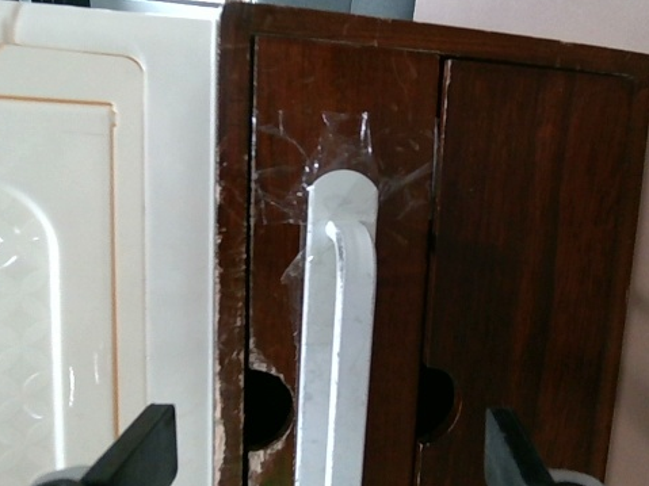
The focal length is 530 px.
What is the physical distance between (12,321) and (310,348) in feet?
0.393

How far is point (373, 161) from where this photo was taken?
0.221 meters

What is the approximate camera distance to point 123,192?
0.216 meters

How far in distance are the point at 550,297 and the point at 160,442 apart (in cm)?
18.9

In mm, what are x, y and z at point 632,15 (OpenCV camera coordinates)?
(157, -116, 250)

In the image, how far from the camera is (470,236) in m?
0.234

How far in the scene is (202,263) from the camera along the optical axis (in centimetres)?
22.7

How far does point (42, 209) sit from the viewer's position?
21.3cm

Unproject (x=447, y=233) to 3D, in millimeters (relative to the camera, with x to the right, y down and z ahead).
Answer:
(55, -4, 232)

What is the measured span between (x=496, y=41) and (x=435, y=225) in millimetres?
85

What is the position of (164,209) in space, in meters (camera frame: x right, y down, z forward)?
(-0.065, -0.014, 0.220)

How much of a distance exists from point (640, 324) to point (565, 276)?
0.049 meters

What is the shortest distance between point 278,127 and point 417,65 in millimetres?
64

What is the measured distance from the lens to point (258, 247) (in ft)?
0.725

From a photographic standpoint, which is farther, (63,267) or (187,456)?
(187,456)

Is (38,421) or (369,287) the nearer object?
(369,287)

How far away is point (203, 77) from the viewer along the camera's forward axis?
0.697 feet

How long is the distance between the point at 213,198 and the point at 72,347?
3.32 inches

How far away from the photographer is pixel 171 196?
0.219 m

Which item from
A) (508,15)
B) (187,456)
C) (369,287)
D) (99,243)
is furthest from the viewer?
(508,15)

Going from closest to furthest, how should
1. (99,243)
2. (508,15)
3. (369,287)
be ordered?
1. (369,287)
2. (99,243)
3. (508,15)

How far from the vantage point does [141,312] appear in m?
0.227
